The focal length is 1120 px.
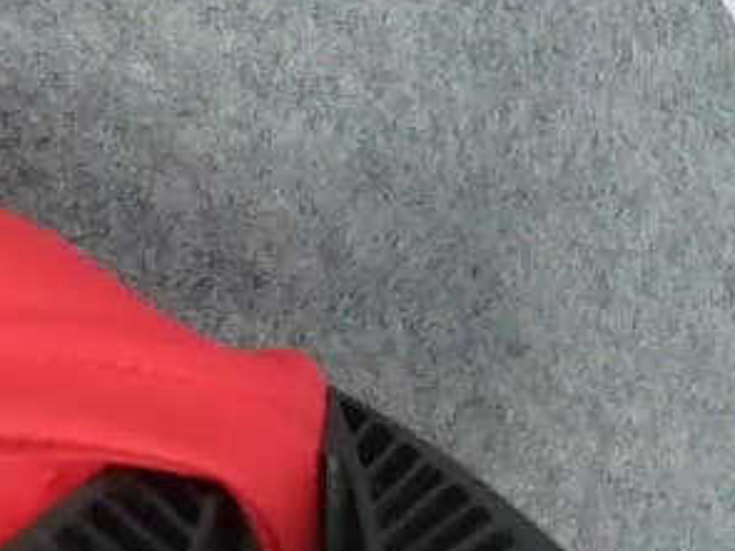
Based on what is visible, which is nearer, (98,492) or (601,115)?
(98,492)

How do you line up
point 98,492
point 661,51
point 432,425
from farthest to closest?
point 661,51, point 432,425, point 98,492

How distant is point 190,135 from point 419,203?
0.252 ft

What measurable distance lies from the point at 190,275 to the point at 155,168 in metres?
0.03

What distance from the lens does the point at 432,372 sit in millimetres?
351

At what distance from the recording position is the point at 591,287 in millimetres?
381

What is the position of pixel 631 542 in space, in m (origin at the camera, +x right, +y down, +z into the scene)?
(0.093, 0.093, 0.398)

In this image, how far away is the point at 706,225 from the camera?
0.41 metres

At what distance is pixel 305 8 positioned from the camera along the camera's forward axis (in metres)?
0.32

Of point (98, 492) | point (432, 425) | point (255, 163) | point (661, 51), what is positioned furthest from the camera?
point (661, 51)

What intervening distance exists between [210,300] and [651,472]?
0.18 m

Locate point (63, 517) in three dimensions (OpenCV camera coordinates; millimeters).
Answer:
(-29, 23, 108)

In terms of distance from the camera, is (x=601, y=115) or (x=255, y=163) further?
(x=601, y=115)

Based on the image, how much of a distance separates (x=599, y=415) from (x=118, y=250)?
0.18 metres

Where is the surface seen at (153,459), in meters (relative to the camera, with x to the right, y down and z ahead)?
(-0.022, 0.019, 0.118)

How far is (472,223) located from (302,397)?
22.8 cm

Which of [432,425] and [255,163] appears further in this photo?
[432,425]

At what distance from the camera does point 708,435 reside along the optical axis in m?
0.41

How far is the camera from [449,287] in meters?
0.35

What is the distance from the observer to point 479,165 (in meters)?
0.35

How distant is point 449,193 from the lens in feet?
1.15

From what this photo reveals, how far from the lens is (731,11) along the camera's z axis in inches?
15.96

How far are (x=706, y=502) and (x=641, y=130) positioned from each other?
139 mm
